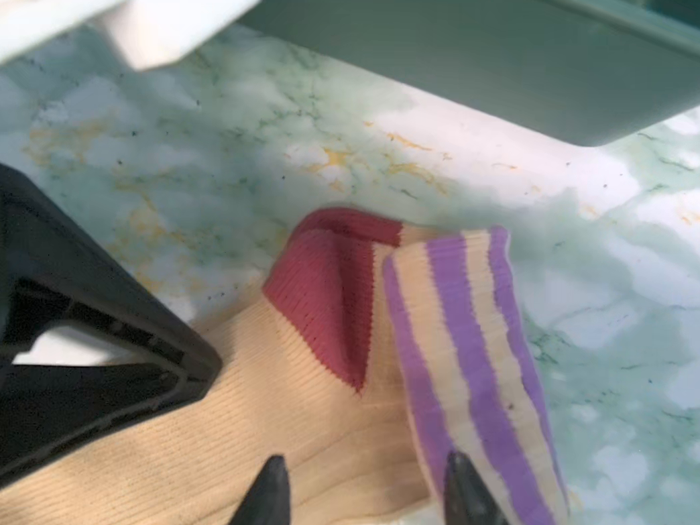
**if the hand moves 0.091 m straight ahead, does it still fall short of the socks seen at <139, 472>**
No.

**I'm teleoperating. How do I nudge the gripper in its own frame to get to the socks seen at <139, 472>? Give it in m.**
0.073 to the left, 0.049 down and 0.037 forward

